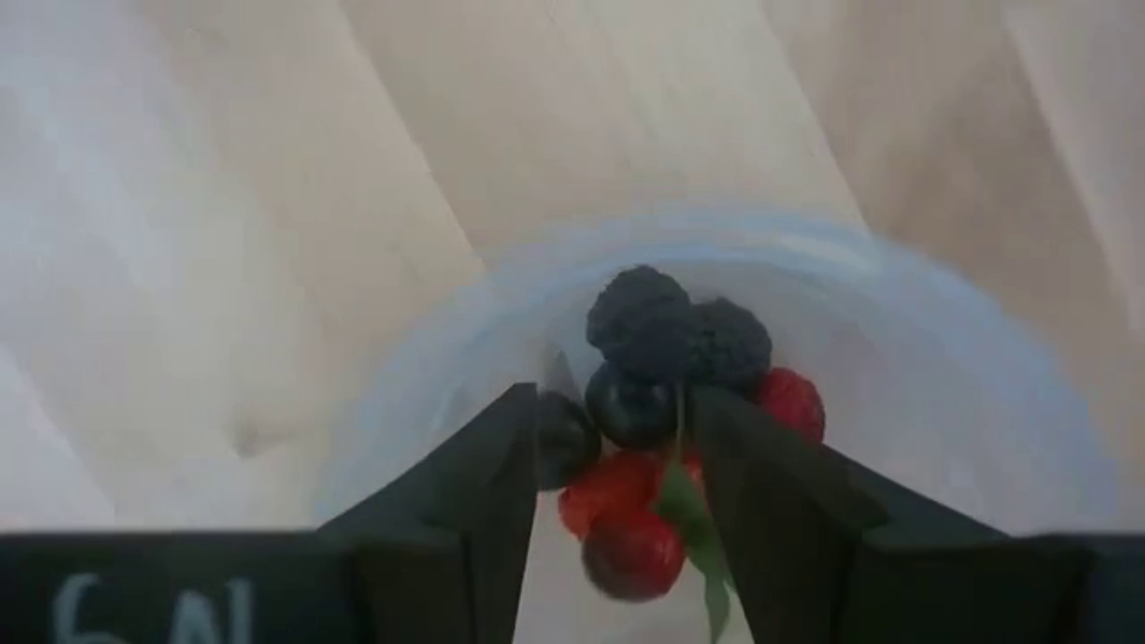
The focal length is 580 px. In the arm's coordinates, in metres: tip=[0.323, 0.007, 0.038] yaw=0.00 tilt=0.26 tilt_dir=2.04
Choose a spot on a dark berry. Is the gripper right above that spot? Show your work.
Dark berry: at (630, 403)
Where the gripper would land: (633, 385)
Gap right in the image ≈ -0.001 m
Gap up in the image ≈ -0.004 m
Image right, in the arm's axes = (cos(yaw), sin(yaw)) = (cos(0.00), sin(0.00)) = (1.000, 0.000)
Image up, in the arm's axes = (-sin(yaw), cos(yaw)) = (0.000, 1.000)
Move = gap right × image right + gap up × image up = -0.001 × (1.000, 0.000) + (-0.004) × (0.000, 1.000) = (-0.001, -0.004) m
Target = tip + move = (0.323, 0.007) + (-0.001, -0.004) = (0.322, 0.003) m
Length of the move = √((-0.001)² + (-0.004)²) = 0.004 m
Lined up (within 0.02 m)? 0.004 < 0.02, so yes
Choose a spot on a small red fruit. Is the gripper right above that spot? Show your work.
Small red fruit: at (805, 414)
Where the gripper would land: (633, 385)
Gap right in the image ≈ 0.040 m
Gap up in the image ≈ -0.006 m
Image right, in the arm's axes = (cos(yaw), sin(yaw)) = (cos(0.00), sin(0.00)) = (1.000, 0.000)
Image up, in the arm's axes = (-sin(yaw), cos(yaw)) = (0.000, 1.000)
Move = gap right × image right + gap up × image up = 0.040 × (1.000, 0.000) + (-0.006) × (0.000, 1.000) = (0.040, -0.006) m
Target = tip + move = (0.323, 0.007) + (0.040, -0.006) = (0.363, 0.001) m
Length of the move = √(0.040² + (-0.006)²) = 0.040 m
Lined up (within 0.02 m)? 0.040 ≥ 0.02, so no
